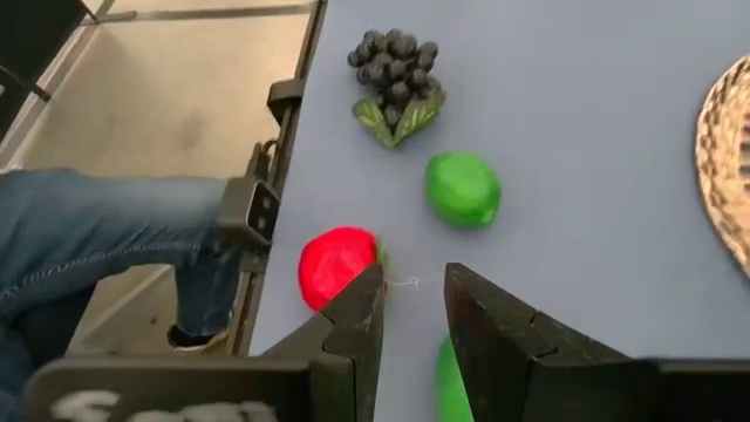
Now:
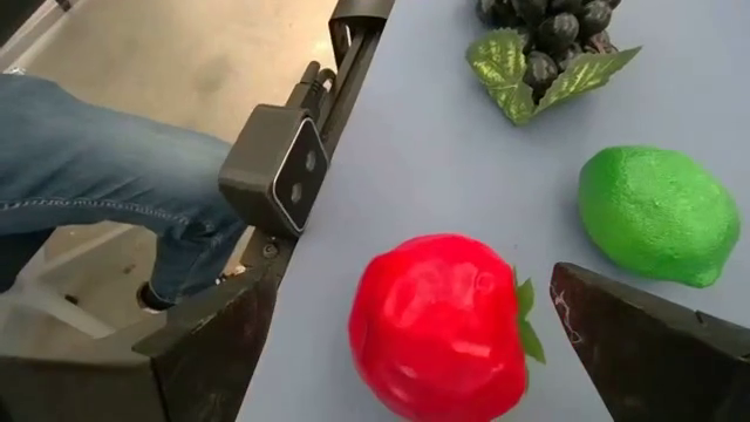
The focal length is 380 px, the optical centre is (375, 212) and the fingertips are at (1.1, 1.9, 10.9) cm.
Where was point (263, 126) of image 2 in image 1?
[234, 191]
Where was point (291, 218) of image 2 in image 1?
[263, 237]
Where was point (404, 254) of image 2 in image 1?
[316, 243]
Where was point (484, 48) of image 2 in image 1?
[361, 108]
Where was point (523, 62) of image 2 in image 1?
[381, 114]
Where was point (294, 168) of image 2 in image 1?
[257, 209]
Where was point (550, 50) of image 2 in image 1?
[395, 103]
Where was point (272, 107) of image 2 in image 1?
[237, 178]
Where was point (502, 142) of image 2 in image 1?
[384, 161]
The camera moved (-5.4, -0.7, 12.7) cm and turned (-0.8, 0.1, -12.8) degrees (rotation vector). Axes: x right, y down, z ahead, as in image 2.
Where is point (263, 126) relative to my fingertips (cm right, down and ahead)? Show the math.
Same point in image 1: (234, 191)
Lens distortion: small
Corrected for the turn = (234, 191) rotated by (0.8, -0.1, 12.8) degrees = (242, 155)
Shift in y = 155 - 126 = 29 px
Pixels from centre = 155 - 212 = -57 px
Depth = (focal length · move down - pixels from centre · move ahead) / shift = (380 · (-0.7) - (-57) · 12.7) / 29 = (-266 - (-723.9)) / 29 = 457.9 / 29 = 15.8 cm
Right of the camera = (x - centre x) · depth / focal length = (263 - 375) · 15.8 / 380 = -4.7 cm
Down from the camera = (y - centre y) · depth / focal length = (126 - 212) · 15.8 / 380 = -3.6 cm
Offset = (right, down, depth) - fingertips = (-4.7, -3.6, 15.8) - (1.1, 1.9, 10.9) = (-5.8, -5.5, 4.9) cm
Would closing now pinch that exact spot? no
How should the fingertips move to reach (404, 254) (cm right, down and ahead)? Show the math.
Same point in image 1: (316, 243)
Lens distortion: small
Corrected for the turn = (316, 243) rotated by (0.8, -0.1, 12.8) degrees = (311, 224)
Shift in x = 311 - 404 = -93 px
Pixels from centre = 311 - 375 = -64 px
Depth = (focal length · move right - pixels from centre · move ahead) / shift = (380 · (-5.4) - (-64) · 12.7) / (-93) = (-2052 - (-812.8)) / (-93) = -1239.2 / (-93) = 13.3 cm
Right of the camera = (x - centre x) · depth / focal length = (404 - 375) · 13.3 / 380 = 1.0 cm
Down from the camera = (y - centre y) · depth / focal length = (254 - 212) · 13.3 / 380 = 1.5 cm
Offset = (right, down, depth) - fingertips = (1.0, 1.5, 13.3) - (1.1, 1.9, 10.9) = (-0.1, -0.4, 2.4) cm
Would closing now pinch that exact spot? no
